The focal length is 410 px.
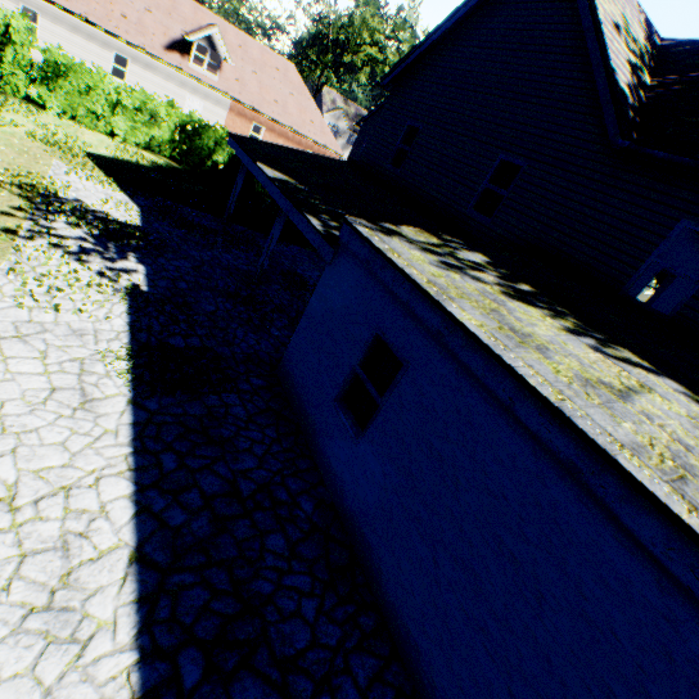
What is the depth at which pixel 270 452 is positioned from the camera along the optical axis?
21.5 ft

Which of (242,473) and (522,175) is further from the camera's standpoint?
(522,175)

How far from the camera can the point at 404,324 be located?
573 cm

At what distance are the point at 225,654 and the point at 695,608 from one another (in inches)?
155

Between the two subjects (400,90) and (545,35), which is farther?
(400,90)

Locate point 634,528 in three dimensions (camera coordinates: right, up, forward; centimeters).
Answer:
(216, -137, 315)

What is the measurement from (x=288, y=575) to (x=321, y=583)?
45cm

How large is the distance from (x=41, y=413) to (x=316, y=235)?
17.7ft

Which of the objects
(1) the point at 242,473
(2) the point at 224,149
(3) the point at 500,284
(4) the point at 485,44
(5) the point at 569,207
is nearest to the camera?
(1) the point at 242,473

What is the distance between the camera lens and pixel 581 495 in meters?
3.54

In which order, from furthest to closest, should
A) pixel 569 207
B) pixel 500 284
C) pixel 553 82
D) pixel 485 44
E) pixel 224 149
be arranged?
pixel 224 149
pixel 485 44
pixel 553 82
pixel 569 207
pixel 500 284

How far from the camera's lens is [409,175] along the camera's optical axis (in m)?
14.3

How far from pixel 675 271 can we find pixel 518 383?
5.77m

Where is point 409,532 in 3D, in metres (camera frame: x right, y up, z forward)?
(0.72, -2.25, 4.98)

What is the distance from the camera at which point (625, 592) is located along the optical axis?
3.17m

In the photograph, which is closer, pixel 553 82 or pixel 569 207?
pixel 569 207

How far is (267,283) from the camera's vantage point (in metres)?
12.8

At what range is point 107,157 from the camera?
52.2 feet

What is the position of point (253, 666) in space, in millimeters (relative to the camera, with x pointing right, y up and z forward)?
(-956, -3147, 3924)

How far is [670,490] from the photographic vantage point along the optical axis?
3.12 meters

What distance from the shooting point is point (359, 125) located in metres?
47.6

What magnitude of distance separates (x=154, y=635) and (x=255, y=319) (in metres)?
7.44

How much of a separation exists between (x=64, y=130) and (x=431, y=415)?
755 inches
